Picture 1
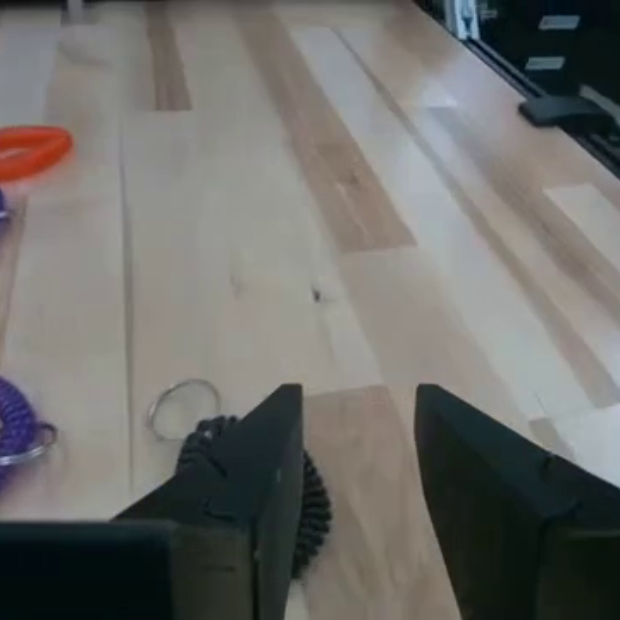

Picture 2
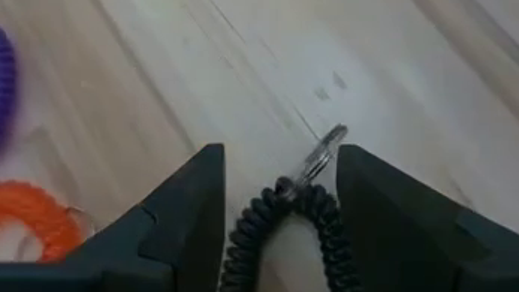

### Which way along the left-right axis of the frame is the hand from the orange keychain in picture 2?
Right.

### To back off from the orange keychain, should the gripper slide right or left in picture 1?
Right.

